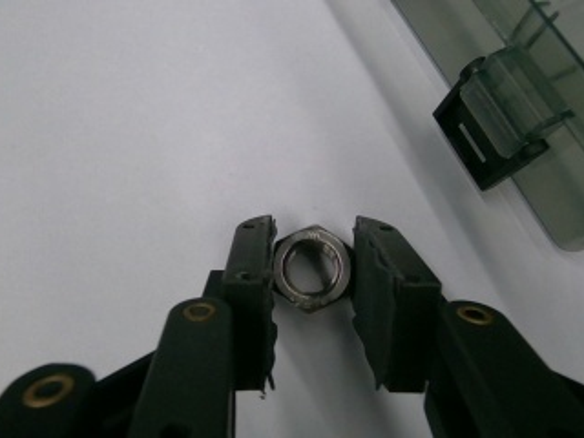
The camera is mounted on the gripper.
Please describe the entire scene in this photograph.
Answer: A metal hex nut is positioned between the two black jaws of a gripper above a plain, pale surface. In the upper right corner, part of a transparent plastic object with a black latch-like piece is visible.
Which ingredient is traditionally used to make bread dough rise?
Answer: Yeast.
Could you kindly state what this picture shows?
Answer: The picture shows a black gripper with a metal hex nut between its jaws, with part of a clear plastic object nearby on a pale surface.
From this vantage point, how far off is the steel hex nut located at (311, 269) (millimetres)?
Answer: About 94 mm.
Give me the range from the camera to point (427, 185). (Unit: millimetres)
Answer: About 117 mm.
